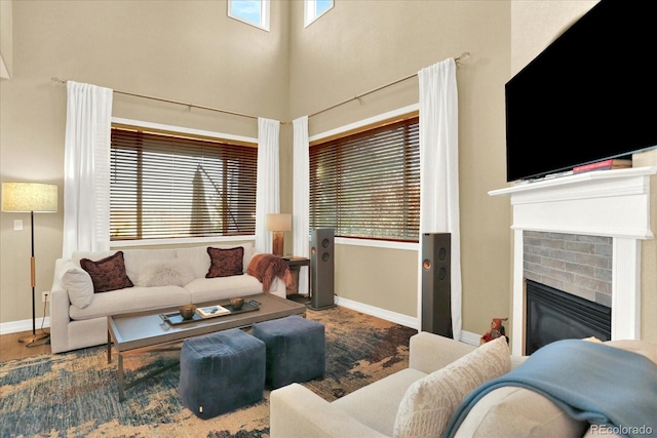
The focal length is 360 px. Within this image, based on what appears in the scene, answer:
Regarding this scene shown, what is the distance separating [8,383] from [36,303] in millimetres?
1677

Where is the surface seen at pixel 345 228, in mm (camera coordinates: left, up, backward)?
(-236, -129, -5008)

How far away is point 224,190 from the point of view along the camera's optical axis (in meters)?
5.34

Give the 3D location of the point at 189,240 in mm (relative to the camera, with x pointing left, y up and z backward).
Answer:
(1929, -299, -4992)

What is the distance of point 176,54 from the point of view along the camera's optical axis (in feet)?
15.8

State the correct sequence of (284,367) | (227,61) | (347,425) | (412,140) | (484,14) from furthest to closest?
(227,61)
(412,140)
(484,14)
(284,367)
(347,425)

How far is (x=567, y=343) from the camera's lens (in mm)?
1066

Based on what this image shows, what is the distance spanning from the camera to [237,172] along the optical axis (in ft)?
17.9

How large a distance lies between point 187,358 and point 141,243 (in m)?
2.92

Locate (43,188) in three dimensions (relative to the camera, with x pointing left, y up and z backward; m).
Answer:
(2.81, 0.30, -3.55)

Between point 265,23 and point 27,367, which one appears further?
point 265,23

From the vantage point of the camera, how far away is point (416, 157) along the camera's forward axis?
13.2 feet

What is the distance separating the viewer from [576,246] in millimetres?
2076

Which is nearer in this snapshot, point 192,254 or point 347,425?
point 347,425

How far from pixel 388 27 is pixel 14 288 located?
5.08 meters

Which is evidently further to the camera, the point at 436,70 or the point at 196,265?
the point at 196,265

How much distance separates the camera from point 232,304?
3.10 metres

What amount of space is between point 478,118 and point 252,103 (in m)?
3.44

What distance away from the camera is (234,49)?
5332 millimetres

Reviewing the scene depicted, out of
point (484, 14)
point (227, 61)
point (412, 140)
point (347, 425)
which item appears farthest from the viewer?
point (227, 61)

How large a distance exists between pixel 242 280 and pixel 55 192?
83.2 inches

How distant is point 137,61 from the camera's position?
4.52 metres

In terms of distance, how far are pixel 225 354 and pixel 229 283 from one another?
2065 mm
